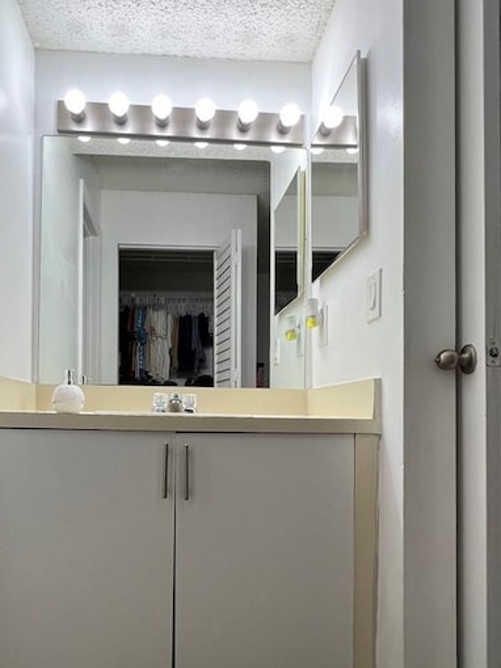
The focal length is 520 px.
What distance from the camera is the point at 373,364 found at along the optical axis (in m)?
1.43

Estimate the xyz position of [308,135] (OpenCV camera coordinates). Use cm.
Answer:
(21, -74, 219)

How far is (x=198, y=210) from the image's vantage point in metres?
2.07

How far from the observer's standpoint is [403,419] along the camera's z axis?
1227mm

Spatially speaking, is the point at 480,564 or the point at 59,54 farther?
the point at 59,54

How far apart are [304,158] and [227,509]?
1444 millimetres

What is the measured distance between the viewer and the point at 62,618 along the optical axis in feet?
3.85

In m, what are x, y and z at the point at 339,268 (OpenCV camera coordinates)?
(0.27, -0.19, 1.73)

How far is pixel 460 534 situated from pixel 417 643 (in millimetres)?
268

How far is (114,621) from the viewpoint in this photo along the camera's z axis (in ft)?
3.93

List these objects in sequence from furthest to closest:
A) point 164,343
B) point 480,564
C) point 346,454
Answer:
point 164,343 > point 346,454 > point 480,564

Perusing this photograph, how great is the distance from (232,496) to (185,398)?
0.61 metres

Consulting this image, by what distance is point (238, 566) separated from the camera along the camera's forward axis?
1.27 m

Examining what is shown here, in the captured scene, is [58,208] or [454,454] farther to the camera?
[58,208]

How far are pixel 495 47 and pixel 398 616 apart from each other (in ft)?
4.19

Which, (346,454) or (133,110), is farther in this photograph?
(133,110)

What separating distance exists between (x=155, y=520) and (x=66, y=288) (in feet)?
3.50

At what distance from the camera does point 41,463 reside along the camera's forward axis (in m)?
1.23

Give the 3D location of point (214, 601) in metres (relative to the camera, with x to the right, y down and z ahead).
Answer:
(-0.09, 0.69, 1.25)

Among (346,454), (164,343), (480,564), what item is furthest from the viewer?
(164,343)

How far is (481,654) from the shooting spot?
110 centimetres

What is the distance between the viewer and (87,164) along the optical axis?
2046 mm

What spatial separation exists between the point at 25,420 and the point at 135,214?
3.39 ft
